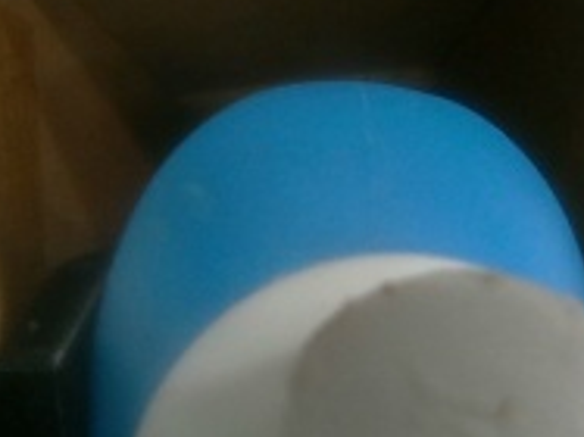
depth of point column 101, row 120: 14.4 centimetres
point column 195, row 76 depth value: 20.0 centimetres
camera-nearest of point column 45, row 304 and point column 54, row 138: point column 45, row 304
point column 60, row 10 distance from viewpoint: 12.5 centimetres
point column 582, row 126 depth: 11.5 centimetres
measured depth of point column 10, row 188: 10.0 centimetres
